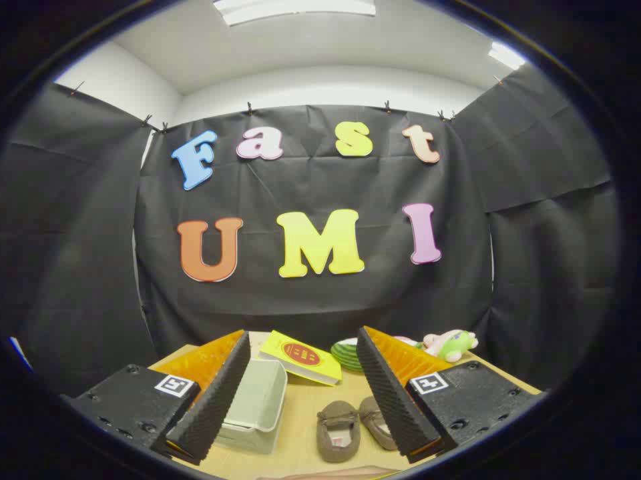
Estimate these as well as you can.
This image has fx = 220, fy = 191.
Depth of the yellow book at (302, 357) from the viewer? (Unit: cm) 57
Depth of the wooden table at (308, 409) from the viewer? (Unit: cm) 39
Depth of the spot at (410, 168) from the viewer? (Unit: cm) 104
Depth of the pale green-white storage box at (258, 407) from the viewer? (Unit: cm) 37
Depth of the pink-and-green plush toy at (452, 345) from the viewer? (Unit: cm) 53
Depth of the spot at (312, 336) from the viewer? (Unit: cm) 84
